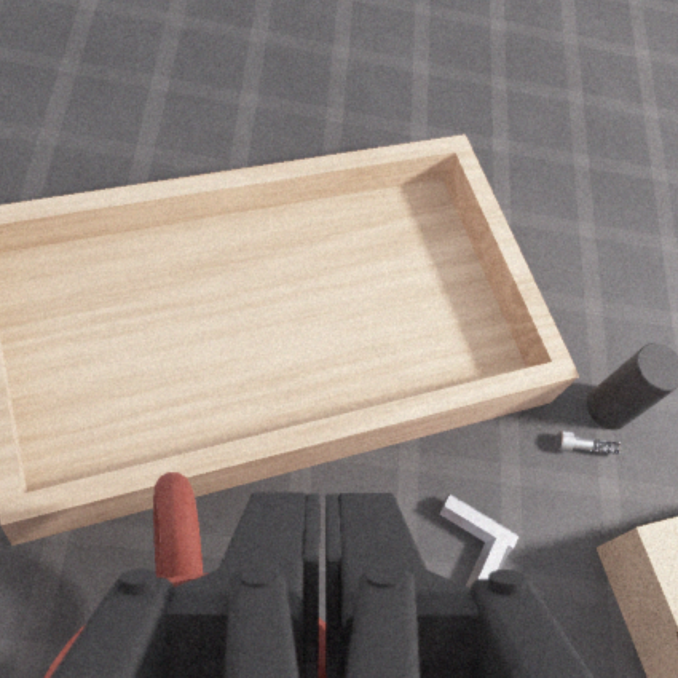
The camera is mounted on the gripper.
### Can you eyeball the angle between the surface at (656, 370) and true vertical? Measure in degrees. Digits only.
90

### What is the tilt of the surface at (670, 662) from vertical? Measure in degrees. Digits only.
0

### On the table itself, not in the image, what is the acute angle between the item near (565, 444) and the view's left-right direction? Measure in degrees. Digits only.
4

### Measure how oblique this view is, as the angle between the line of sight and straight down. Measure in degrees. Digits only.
28

